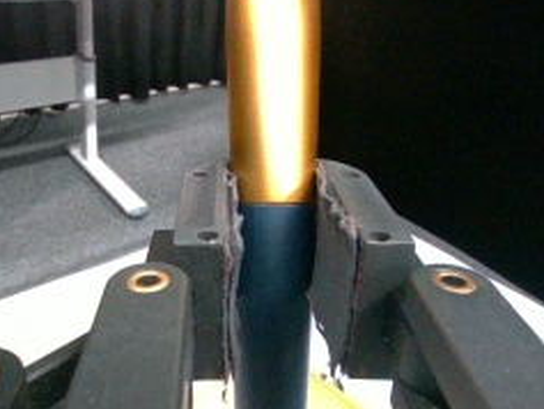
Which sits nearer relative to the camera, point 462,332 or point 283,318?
point 462,332

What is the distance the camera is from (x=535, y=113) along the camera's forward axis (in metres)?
0.681

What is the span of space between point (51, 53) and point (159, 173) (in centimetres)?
67.5

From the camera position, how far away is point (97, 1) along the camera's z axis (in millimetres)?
1970

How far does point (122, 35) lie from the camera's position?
84.17 inches

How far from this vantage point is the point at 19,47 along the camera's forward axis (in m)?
1.782

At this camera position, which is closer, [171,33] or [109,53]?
[109,53]

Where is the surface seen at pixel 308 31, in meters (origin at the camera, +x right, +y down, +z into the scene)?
(0.007, -0.034, 0.098)

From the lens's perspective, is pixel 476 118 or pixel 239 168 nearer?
pixel 239 168

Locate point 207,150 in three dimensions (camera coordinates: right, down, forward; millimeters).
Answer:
(-268, -223, 2032)

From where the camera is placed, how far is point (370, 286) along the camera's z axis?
79 millimetres

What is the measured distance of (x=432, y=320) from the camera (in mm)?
68

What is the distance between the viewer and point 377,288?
3.14 inches

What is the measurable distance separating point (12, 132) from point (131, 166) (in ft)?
1.744

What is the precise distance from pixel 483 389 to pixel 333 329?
35 mm

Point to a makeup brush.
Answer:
(272, 86)

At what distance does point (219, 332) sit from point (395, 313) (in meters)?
0.028

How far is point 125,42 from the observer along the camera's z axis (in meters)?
2.162
